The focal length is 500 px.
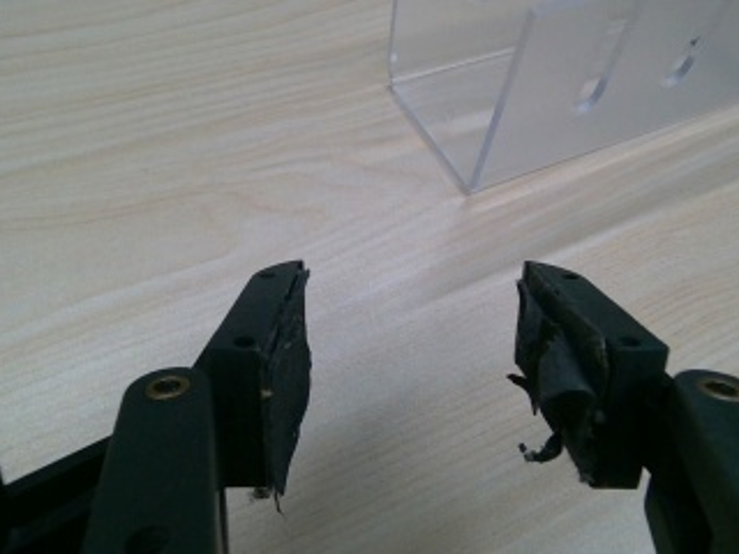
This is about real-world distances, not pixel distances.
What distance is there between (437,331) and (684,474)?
0.307 feet

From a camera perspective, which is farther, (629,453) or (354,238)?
(354,238)

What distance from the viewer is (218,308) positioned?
0.15 m

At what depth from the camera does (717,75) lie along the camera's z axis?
0.19 meters

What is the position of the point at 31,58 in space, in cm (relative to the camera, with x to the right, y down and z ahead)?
(-14.2, -9.2, 20.9)

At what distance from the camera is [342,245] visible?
16.9 cm

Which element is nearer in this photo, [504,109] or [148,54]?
[504,109]

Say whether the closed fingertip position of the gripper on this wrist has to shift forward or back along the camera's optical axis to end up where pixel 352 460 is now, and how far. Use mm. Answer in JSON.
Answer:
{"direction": "forward", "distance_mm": 20}

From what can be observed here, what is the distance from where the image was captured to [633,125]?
19.4 centimetres

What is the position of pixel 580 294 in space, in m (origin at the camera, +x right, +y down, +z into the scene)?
(0.037, 0.003, 0.088)

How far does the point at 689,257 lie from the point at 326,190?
0.13 m

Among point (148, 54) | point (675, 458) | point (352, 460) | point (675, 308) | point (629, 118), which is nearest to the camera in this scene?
point (675, 458)

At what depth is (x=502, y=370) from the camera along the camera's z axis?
150 millimetres

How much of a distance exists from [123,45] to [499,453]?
8.73 inches

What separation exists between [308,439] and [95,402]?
0.195 feet

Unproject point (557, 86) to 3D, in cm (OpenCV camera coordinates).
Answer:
(5.7, -5.7, 15.0)

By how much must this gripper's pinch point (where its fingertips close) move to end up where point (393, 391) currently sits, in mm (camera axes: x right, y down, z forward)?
(-3, 25, 31)

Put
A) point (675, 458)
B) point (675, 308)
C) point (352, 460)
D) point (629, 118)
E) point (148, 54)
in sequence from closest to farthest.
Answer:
point (675, 458) < point (352, 460) < point (675, 308) < point (629, 118) < point (148, 54)

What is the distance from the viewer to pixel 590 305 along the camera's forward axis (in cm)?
8.3

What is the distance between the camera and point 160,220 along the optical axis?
0.559 ft

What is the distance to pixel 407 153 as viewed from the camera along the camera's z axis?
193 mm

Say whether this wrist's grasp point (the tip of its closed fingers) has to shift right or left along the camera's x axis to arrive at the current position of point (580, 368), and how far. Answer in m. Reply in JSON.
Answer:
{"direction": "right", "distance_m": 0.023}

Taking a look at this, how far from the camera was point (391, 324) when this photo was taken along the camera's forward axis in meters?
0.15

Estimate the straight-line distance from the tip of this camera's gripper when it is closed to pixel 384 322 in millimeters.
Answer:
43

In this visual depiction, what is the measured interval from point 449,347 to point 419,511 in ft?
0.15

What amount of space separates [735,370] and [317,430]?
130 millimetres
